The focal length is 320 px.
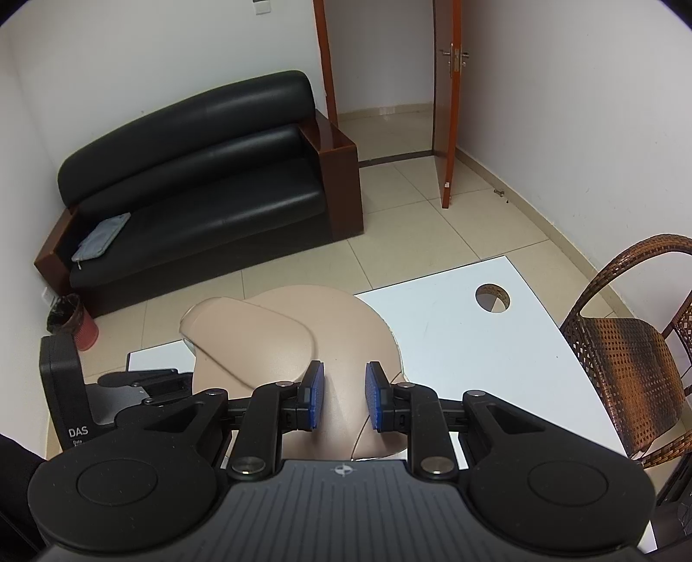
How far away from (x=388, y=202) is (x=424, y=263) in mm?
633

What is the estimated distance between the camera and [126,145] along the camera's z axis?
1554 millimetres

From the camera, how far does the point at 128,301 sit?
178.2cm

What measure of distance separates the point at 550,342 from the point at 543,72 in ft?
5.983

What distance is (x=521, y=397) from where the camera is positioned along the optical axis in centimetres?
39.5

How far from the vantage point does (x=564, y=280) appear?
1547mm

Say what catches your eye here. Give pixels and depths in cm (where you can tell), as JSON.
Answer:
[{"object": "white table", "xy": [454, 329], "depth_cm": 47.9}, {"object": "red bin", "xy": [82, 329], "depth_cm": 147.4}, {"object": "open wooden door", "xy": [446, 108], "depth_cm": 176.8}, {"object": "wicker chair", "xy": [627, 359]}, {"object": "black sofa", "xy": [195, 173], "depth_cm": 175.7}]

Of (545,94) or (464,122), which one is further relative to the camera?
(464,122)

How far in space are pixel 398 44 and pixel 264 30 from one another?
144.4cm

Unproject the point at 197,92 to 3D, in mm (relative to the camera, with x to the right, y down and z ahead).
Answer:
(-989, -1399, 1691)

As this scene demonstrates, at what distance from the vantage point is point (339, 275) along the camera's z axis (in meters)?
1.799

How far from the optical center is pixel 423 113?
116.99 inches

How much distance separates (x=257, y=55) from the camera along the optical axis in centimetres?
163.4

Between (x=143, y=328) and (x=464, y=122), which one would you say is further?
(x=464, y=122)

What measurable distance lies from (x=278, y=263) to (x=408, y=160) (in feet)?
4.986

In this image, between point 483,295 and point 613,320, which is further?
point 613,320

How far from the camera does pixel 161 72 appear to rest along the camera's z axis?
4.882 ft

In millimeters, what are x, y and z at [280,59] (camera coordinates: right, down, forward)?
(-421, -1613, 1705)
